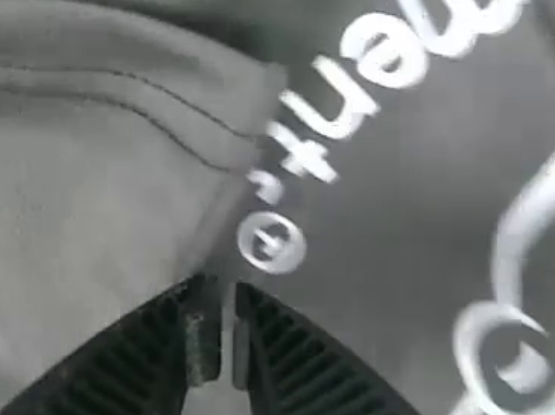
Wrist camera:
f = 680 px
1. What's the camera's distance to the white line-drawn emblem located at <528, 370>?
164mm
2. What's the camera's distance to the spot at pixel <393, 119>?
138mm
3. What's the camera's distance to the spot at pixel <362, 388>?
102mm
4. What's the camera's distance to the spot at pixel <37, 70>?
131mm
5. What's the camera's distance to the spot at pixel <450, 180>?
142mm
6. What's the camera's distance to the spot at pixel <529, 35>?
135mm
